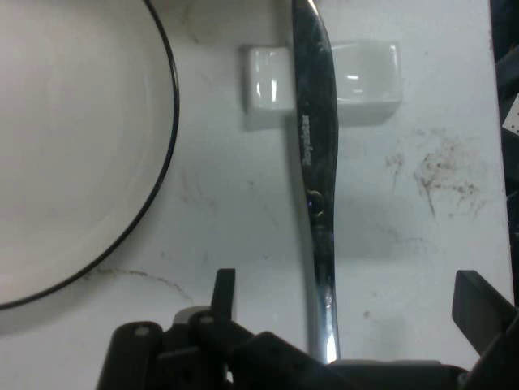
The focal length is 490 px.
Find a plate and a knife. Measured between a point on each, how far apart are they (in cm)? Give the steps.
Plate: at (89, 107), depth ≈ 23.6 cm
Knife: at (316, 93), depth ≈ 22.4 cm
Gap across the image ≈ 10.7 cm
Depth gap = 23.6 - 22.4 = 1.2 cm
Straight-line distance = sqrt(gap across the image^2 + depth gap^2) = sqrt(10.7^2 + 1.2^2) = 10.8 cm
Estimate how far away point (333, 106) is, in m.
0.224
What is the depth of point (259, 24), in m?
0.245
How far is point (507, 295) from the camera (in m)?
0.237
